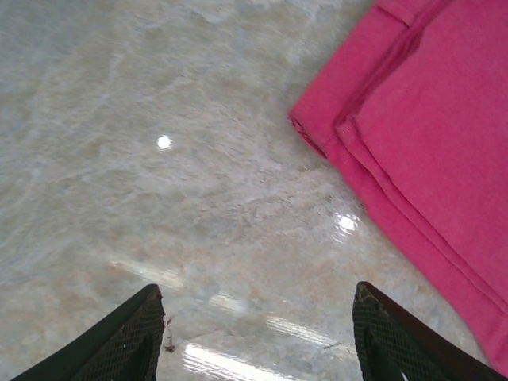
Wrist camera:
To point right at the pink fabric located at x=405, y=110, I need to shift 12.5 centimetres right and 1.7 centimetres up.
Only counting the approach direction, the pink fabric is forward of the fingertip plane by 19.5 centimetres.
